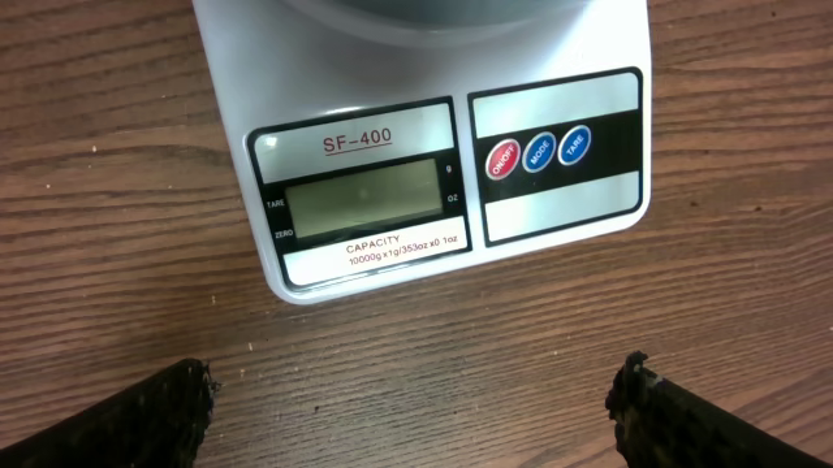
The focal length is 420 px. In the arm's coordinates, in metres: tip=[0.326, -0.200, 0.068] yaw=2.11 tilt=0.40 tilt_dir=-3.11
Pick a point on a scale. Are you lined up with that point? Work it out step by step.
Scale: at (437, 118)
Going straight down, the gripper lands at: (376, 298)
Offset right in the picture ≈ 0.018 m
Offset up in the picture ≈ 0.067 m
Picture right, in the arm's axes = (cos(yaw), sin(yaw)) = (cos(2.11), sin(2.11)) = (-0.513, 0.858)
Picture up, in the arm's axes = (-sin(yaw), cos(yaw)) = (-0.858, -0.513)
Move = offset right · picture right + offset up · picture up = 0.018 · (-0.513, 0.858) + 0.067 · (-0.858, -0.513) = (-0.067, -0.019) m
Goal = tip + move = (0.326, -0.200) + (-0.067, -0.019) = (0.259, -0.219) m
Length of the move = √((-0.067)² + (-0.019)²) = 0.070 m
Lined up (within 0.02 m)? 0.070 ≥ 0.02, so no
